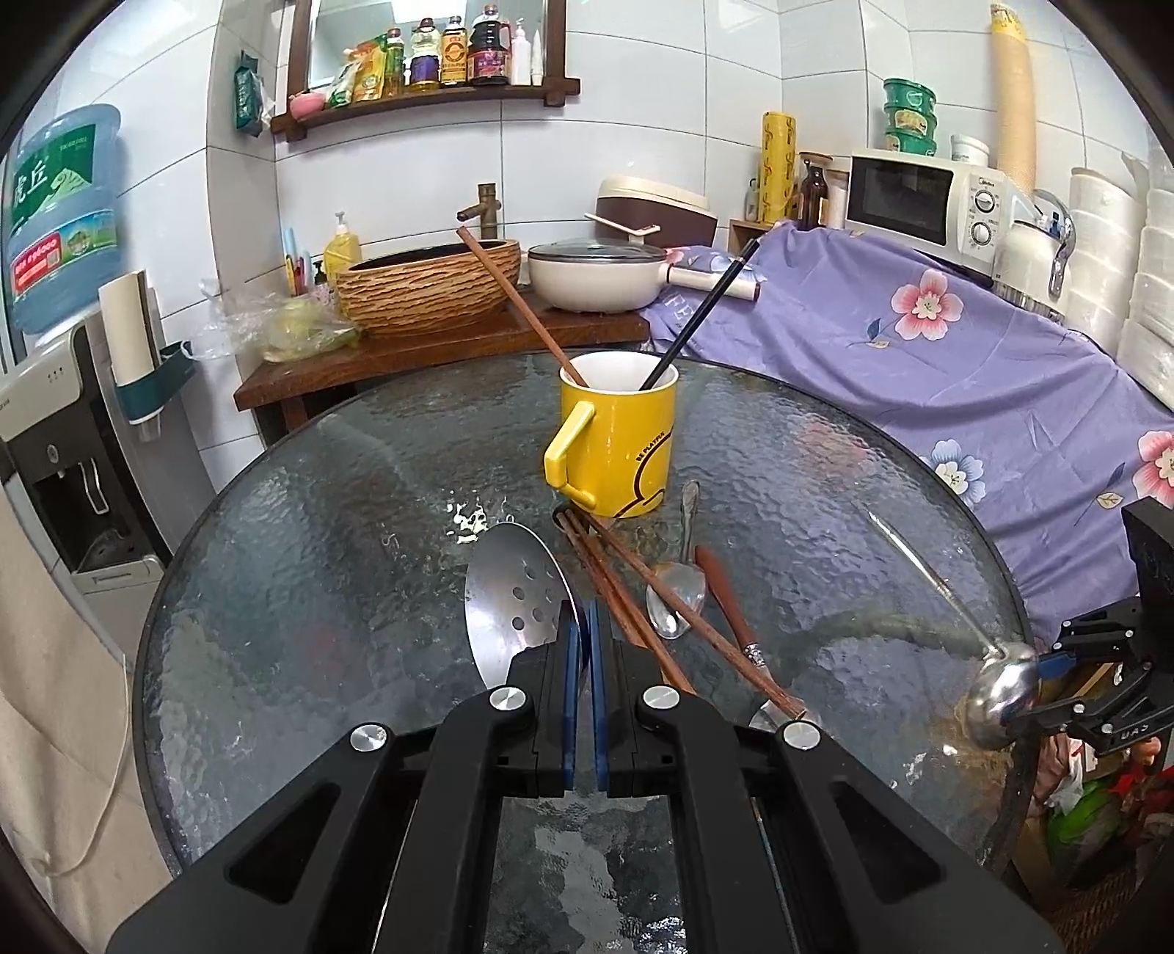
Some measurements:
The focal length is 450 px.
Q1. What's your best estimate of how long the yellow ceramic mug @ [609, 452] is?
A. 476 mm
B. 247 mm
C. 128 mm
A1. C.

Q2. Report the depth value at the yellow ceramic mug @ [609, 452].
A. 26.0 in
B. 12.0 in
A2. B.

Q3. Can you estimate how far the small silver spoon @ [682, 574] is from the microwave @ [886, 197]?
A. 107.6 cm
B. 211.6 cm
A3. A.

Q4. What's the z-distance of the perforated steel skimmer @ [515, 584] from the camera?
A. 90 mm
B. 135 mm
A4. B.

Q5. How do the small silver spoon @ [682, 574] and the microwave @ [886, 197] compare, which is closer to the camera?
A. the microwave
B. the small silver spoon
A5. B.

